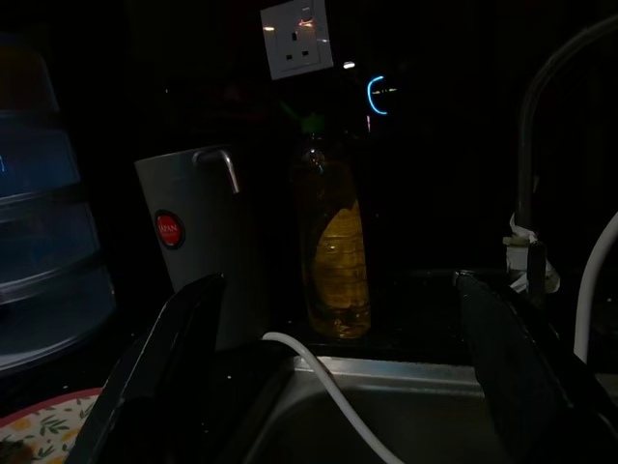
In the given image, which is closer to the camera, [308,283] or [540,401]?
[540,401]

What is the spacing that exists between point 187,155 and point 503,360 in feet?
1.271

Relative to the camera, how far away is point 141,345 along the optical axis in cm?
7.3

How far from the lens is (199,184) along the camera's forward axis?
421 mm

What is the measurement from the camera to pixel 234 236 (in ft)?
1.464

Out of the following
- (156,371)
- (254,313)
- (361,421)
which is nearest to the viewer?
(156,371)

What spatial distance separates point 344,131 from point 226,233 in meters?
0.195

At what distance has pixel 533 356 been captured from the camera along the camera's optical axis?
2.81 inches

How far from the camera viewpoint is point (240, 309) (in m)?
0.464

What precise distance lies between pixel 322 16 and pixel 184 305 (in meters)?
0.461

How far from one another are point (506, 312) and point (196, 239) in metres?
0.390

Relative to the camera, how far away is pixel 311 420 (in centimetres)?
41.2

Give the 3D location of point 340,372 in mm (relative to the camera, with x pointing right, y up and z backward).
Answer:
(36, -167, -442)

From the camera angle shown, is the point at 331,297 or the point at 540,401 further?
the point at 331,297

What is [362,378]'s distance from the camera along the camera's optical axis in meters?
0.432

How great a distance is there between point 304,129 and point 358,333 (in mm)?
247

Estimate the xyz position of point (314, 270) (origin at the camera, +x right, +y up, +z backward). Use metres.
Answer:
(0.007, -0.055, -0.482)

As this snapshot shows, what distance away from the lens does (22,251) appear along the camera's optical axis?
50.8cm

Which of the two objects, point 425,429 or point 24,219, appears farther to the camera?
point 24,219

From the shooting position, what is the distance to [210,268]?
0.444m

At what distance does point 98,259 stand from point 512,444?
612 millimetres

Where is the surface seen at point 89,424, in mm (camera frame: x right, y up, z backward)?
(-35, -31, -61)

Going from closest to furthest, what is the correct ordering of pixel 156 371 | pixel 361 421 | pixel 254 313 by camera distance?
pixel 156 371 → pixel 361 421 → pixel 254 313
